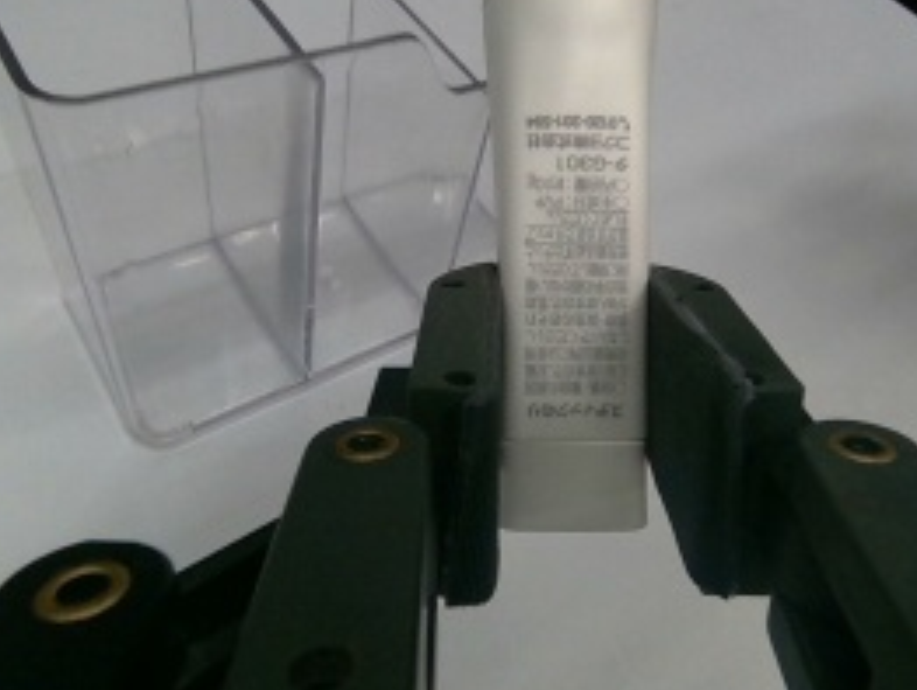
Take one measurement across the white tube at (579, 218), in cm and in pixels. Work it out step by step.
Actual size ~ 1.8 cm
Edge pixels: (498, 218), (645, 218)
Size in the image = 645 - 498 = 147 px
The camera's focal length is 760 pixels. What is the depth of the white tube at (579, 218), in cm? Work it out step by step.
Distance = focal length * actual size / size in the image = 760 * 1.8 / 147 = 9.3 cm
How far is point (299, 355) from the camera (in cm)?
18.6
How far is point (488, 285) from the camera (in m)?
0.097
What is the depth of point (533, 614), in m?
0.179
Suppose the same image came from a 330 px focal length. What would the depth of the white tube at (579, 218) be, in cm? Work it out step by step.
Distance = focal length * actual size / size in the image = 330 * 1.8 / 147 = 4.0 cm
